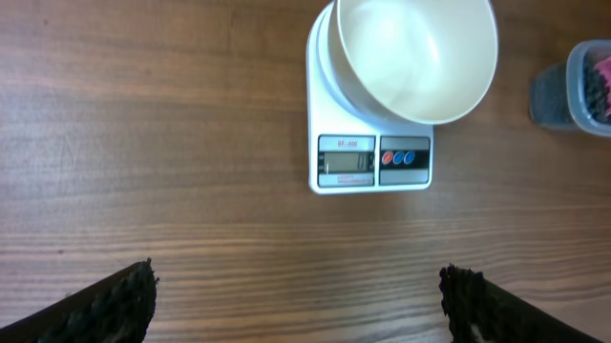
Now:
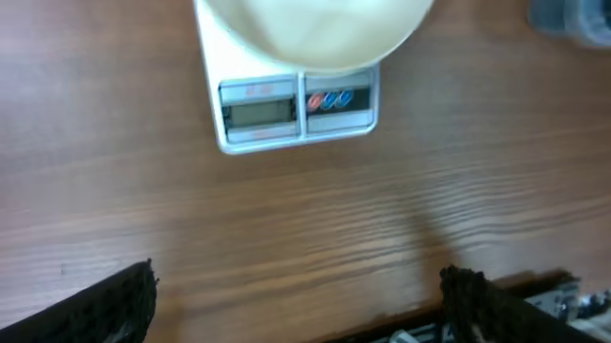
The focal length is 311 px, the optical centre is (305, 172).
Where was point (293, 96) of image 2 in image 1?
[372, 151]
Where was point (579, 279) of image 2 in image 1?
out of view
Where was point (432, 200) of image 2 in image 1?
[475, 259]
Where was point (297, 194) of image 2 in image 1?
[363, 241]
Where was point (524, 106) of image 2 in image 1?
[537, 181]
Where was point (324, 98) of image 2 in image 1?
[394, 156]
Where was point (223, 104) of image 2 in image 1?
[320, 150]
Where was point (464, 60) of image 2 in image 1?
[489, 141]
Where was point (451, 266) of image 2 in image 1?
hidden
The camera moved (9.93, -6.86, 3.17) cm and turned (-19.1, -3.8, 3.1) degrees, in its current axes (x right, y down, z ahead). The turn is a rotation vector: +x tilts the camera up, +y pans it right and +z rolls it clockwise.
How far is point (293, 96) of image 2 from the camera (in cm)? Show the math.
Match in image 1: (372, 151)
Lens distortion: small
Corrected for the turn = (372, 151) rotated by (19.1, 3.8, -3.1) degrees = (397, 34)
Parallax in x = 397 - 293 = 104 px
Pixels from centre = 397 - 305 = 92 px
Depth = (focal length · move right - pixels from centre · move ahead) / parallax = (311 · 9.93 - 92 · 3.17) / 104 = (3088.23 - 291.64) / 104 = 2796.59 / 104 = 26.9 cm
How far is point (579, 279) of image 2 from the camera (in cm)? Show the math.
Match in image 1: out of view, so can't triangulate
Depth by eye ≈ 46.6 cm
